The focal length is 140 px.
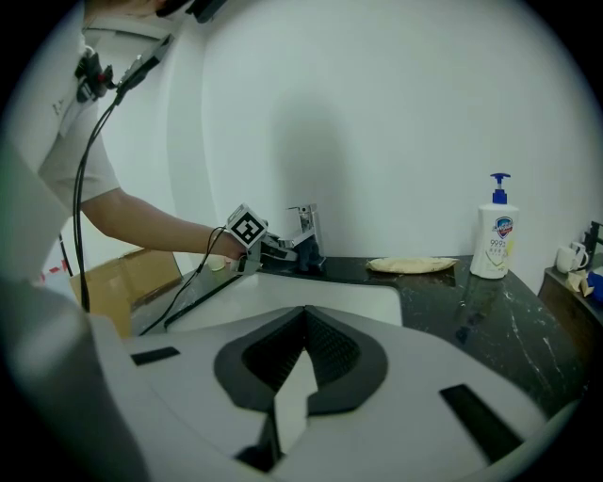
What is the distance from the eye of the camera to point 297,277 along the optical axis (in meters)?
0.39

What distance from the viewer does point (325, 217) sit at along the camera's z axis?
43.8 cm

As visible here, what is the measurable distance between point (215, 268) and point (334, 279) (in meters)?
0.45

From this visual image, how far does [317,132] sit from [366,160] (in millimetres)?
167

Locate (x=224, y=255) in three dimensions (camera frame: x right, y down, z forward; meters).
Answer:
(-0.189, 0.042, 0.318)

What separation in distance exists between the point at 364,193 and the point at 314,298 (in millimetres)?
306

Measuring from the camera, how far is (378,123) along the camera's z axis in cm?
29.3

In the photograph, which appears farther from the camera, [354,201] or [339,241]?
[339,241]

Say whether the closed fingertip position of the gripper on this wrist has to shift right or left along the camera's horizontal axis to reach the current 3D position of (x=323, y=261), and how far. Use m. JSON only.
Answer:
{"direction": "right", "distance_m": 0.070}

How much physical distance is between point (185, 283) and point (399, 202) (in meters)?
0.75

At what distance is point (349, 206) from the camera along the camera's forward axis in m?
0.40

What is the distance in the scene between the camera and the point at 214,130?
533 millimetres

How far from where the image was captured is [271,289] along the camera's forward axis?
361 mm

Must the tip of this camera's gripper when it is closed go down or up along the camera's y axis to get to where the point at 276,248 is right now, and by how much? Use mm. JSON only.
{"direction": "up", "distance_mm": 30}

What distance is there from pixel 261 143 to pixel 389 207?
48.1cm

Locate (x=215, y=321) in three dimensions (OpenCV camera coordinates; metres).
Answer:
(-0.198, 0.190, 0.266)

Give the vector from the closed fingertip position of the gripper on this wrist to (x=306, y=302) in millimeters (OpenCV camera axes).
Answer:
(16, 87, 186)

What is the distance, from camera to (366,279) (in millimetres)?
302

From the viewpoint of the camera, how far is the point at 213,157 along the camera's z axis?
581 mm

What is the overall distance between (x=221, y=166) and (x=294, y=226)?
0.46 metres

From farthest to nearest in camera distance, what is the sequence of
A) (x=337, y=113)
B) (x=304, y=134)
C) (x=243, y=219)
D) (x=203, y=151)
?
(x=203, y=151), (x=304, y=134), (x=337, y=113), (x=243, y=219)

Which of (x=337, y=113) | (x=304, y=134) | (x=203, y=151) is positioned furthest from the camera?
(x=203, y=151)

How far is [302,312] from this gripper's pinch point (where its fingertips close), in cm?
1.3

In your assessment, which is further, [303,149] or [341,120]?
[303,149]

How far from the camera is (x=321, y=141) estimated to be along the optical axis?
14.64 inches

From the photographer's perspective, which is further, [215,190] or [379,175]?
[215,190]

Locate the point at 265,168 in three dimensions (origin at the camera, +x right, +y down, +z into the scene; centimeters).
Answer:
(-13.6, -25.2, 47.8)
